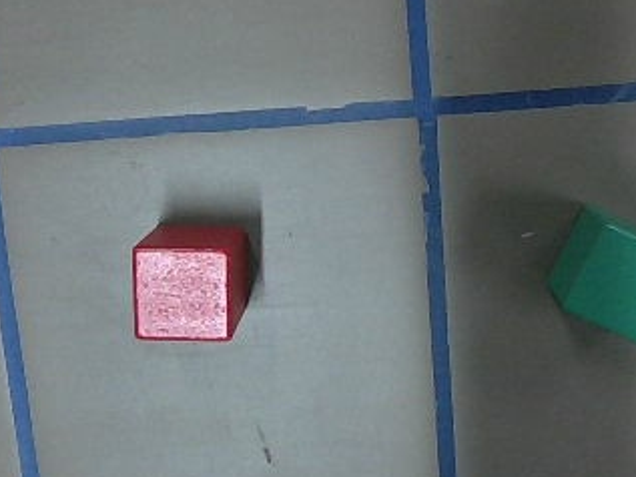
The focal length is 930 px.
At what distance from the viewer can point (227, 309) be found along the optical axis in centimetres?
47.6

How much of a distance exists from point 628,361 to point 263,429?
21.1 centimetres

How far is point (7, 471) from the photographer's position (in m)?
0.56

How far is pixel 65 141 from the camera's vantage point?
0.51 m

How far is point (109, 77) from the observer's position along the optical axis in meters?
0.50

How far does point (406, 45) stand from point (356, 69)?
0.03m

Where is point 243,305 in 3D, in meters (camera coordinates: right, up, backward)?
(-0.040, -0.037, -0.516)

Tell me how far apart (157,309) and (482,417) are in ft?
0.64

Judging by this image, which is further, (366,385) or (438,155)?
(366,385)

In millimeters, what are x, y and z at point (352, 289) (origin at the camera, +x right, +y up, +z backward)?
(19, -28, -520)

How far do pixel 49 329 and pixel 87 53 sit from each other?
0.518 feet

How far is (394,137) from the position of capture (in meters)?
0.50

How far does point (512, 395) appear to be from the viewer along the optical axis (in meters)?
0.53

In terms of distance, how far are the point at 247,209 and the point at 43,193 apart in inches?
4.43

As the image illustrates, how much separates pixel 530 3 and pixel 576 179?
9.8 centimetres

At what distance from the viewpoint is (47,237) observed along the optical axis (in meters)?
0.52

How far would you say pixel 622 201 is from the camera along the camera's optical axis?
19.58 inches

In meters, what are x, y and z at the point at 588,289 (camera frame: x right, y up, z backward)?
(0.135, -0.025, -0.458)

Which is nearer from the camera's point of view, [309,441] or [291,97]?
[291,97]

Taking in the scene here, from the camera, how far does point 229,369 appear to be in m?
0.54
